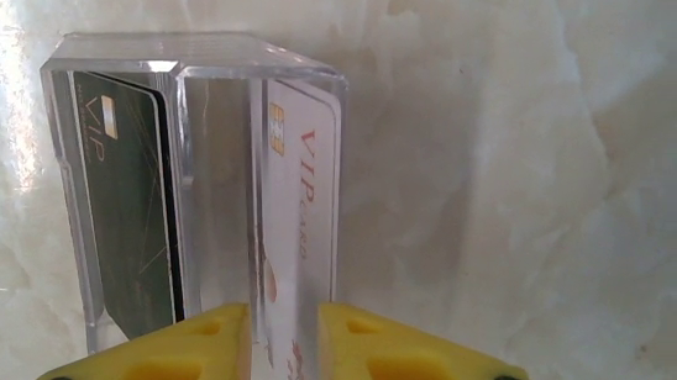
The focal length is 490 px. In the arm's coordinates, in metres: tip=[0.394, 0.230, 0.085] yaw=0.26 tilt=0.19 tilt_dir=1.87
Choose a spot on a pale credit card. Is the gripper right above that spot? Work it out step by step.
Pale credit card: pixel (304, 114)
Spot straight below the gripper: (284, 269)
Error right in the picture ≈ 0.004 m
Error up in the picture ≈ 0.038 m
Picture right, in the arm's axes = (cos(yaw), sin(yaw)) = (cos(0.26), sin(0.26)) = (0.966, 0.257)
Picture up, in the arm's axes = (-sin(yaw), cos(yaw)) = (-0.257, 0.966)
Move = error right × picture right + error up × picture up = 0.004 × (0.966, 0.257) + 0.038 × (-0.257, 0.966) = (-0.006, 0.038) m
Target = tip + move = (0.394, 0.230) + (-0.006, 0.038) = (0.388, 0.268) m
Distance to move = √((-0.006)² + 0.038²) = 0.038 m
Lined up (within 0.02 m)? 0.038 ≥ 0.02, so no
